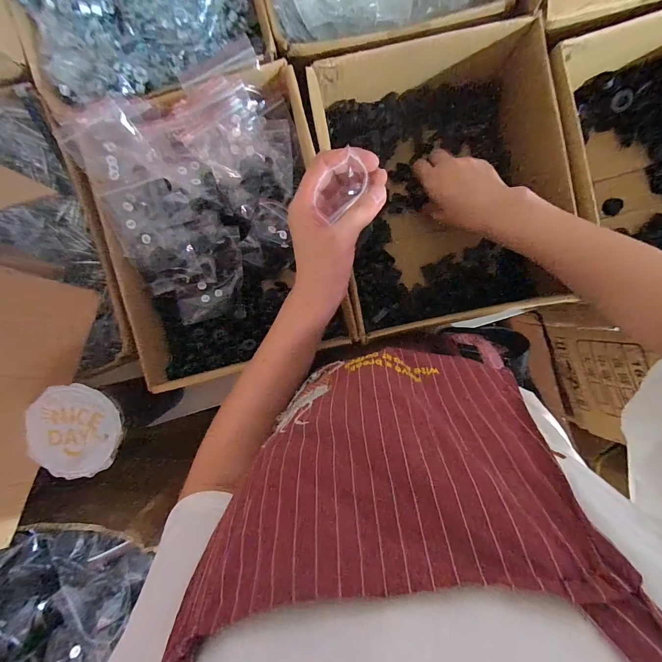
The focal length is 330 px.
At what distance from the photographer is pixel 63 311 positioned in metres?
0.37

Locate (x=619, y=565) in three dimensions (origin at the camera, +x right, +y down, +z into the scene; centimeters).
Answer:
(12.1, 9.8, 13.9)

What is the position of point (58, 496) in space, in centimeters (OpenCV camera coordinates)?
(-32.5, 19.7, 39.2)

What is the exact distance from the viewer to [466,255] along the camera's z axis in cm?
46.3

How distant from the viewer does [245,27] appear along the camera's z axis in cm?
39.9

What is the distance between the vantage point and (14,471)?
36.8 cm

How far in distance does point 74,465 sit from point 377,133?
1.676ft

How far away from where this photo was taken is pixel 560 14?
337 mm

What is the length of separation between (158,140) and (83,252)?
0.532ft

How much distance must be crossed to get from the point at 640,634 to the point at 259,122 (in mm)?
488

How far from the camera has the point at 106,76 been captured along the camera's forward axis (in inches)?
14.32

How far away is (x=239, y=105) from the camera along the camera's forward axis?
14.48 inches

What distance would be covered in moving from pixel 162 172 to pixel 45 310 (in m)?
0.20

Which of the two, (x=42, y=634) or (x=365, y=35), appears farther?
(x=42, y=634)

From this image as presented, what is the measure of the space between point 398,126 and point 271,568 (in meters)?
0.51

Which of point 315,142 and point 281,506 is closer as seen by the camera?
point 281,506

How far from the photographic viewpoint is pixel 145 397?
0.45 meters

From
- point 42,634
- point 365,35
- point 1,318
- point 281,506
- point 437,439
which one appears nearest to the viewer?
point 437,439

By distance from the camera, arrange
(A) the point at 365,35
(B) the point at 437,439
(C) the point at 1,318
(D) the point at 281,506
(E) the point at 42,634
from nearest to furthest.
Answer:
(B) the point at 437,439, (D) the point at 281,506, (C) the point at 1,318, (A) the point at 365,35, (E) the point at 42,634

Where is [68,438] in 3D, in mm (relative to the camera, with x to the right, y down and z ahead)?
(-259, 106, 326)

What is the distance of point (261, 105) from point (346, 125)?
0.343ft

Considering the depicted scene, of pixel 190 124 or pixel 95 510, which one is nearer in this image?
pixel 190 124

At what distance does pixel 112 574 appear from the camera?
16.59 inches
